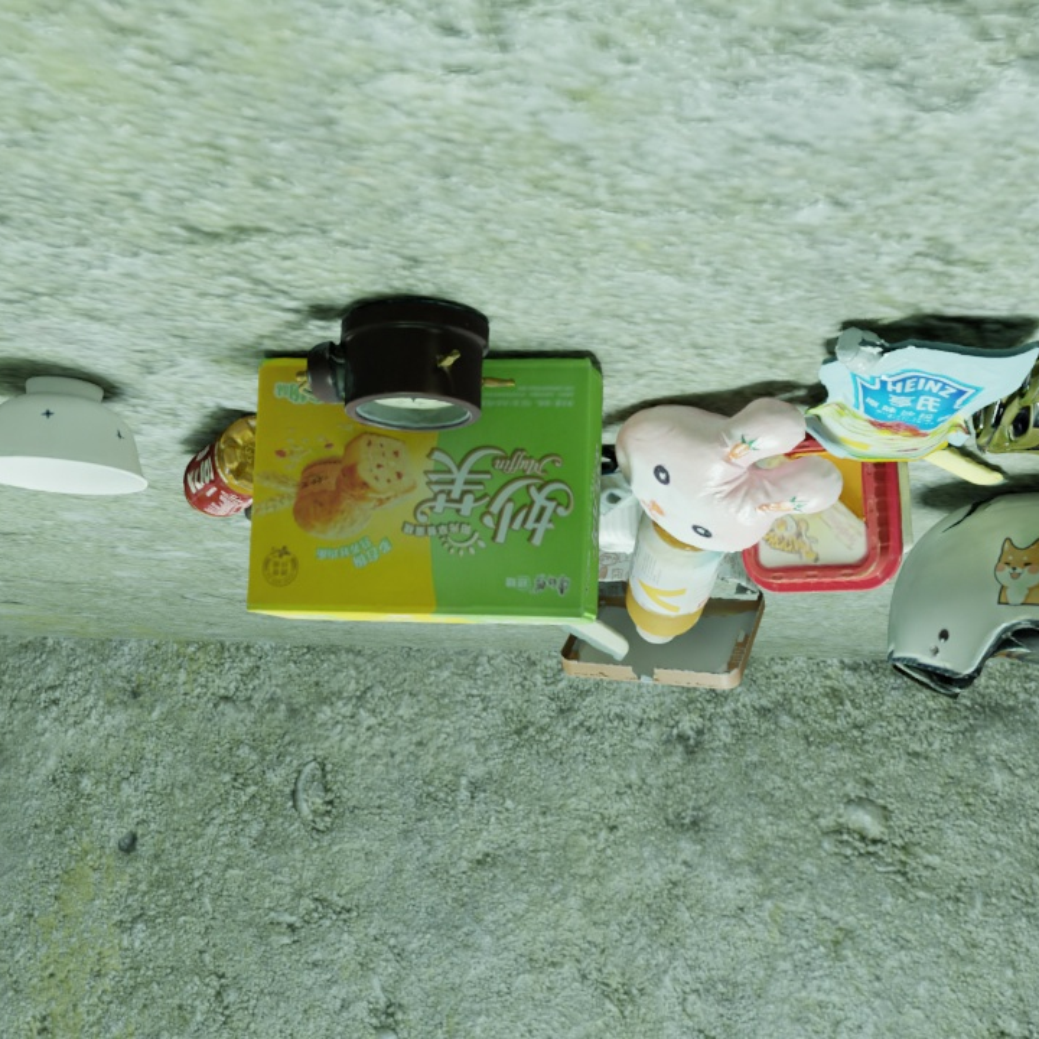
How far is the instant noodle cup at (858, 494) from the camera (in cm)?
96.1
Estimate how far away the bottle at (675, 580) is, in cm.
104.3
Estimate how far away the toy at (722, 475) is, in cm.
88.6
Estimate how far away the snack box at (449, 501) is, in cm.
81.2
